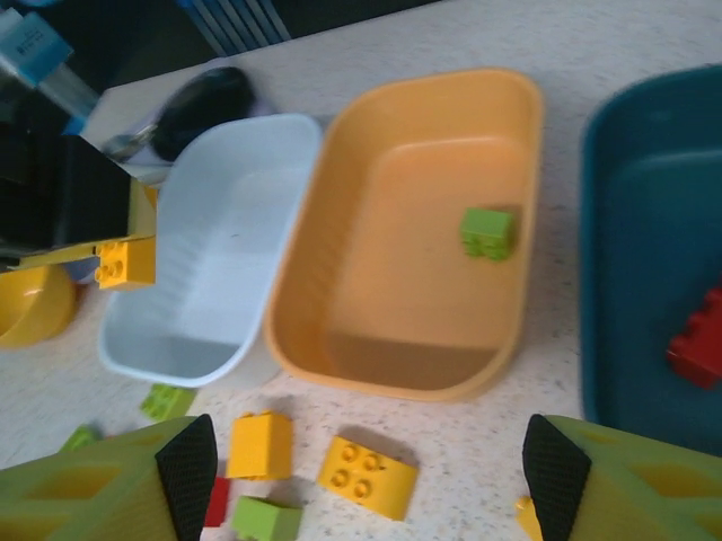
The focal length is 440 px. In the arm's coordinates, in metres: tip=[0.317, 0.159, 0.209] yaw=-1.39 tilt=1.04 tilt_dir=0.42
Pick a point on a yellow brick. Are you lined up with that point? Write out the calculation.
Yellow brick: at (126, 267)
Going straight down, the gripper lands at: (499, 498)
Gap right in the picture: about -0.176 m
Gap up in the picture: about 0.117 m
Picture right, in the arm's axes = (cos(yaw), sin(yaw)) = (cos(-1.39), sin(-1.39)) = (0.180, -0.984)
Picture up, in the arm's axes = (-sin(yaw), cos(yaw)) = (0.984, 0.180)
Move = gap right * picture right + gap up * picture up = -0.176 * (0.180, -0.984) + 0.117 * (0.984, 0.180) = (0.083, 0.194) m
Goal = tip + move = (0.317, 0.159) + (0.083, 0.194) = (0.400, 0.353) m
Length of the move = sqrt(0.083^2 + 0.194^2) = 0.211 m
Lined up (within 0.02 m)? 0.211 >= 0.02, so no
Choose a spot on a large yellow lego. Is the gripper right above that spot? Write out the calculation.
Large yellow lego: at (372, 479)
Going straight down, the gripper lands at: (499, 498)
Gap right in the picture: about -0.071 m
Gap up in the picture: about 0.011 m
Picture right, in the arm's axes = (cos(yaw), sin(yaw)) = (cos(-1.39), sin(-1.39)) = (0.180, -0.984)
Picture up, in the arm's axes = (-sin(yaw), cos(yaw)) = (0.984, 0.180)
Move = gap right * picture right + gap up * picture up = -0.071 * (0.180, -0.984) + 0.011 * (0.984, 0.180) = (-0.002, 0.072) m
Goal = tip + move = (0.317, 0.159) + (-0.002, 0.072) = (0.315, 0.231) m
Length of the move = sqrt((-0.002)^2 + 0.072^2) = 0.072 m
Lined up (within 0.02 m)? 0.072 >= 0.02, so no
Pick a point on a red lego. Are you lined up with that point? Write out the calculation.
Red lego: at (695, 349)
Going straight down, the gripper lands at: (499, 498)
Gap right in the picture: about 0.110 m
Gap up in the picture: about 0.060 m
Picture right, in the arm's axes = (cos(yaw), sin(yaw)) = (cos(-1.39), sin(-1.39)) = (0.180, -0.984)
Picture up, in the arm's axes = (-sin(yaw), cos(yaw)) = (0.984, 0.180)
Move = gap right * picture right + gap up * picture up = 0.110 * (0.180, -0.984) + 0.060 * (0.984, 0.180) = (0.079, -0.097) m
Goal = tip + move = (0.317, 0.159) + (0.079, -0.097) = (0.396, 0.062) m
Length of the move = sqrt(0.079^2 + (-0.097)^2) = 0.125 m
Lined up (within 0.02 m)? 0.125 >= 0.02, so no
